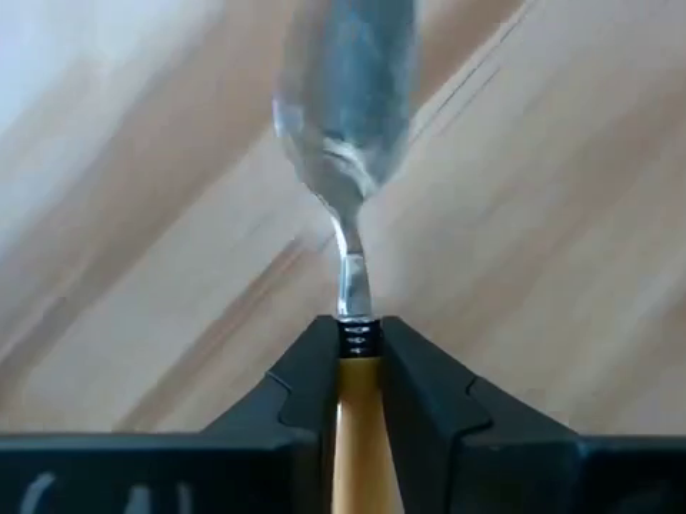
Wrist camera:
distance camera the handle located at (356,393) Somewhere near 9.4cm.
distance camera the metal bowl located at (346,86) Somewhere near 11.9cm.
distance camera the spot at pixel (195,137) Somewhere near 14.1cm.
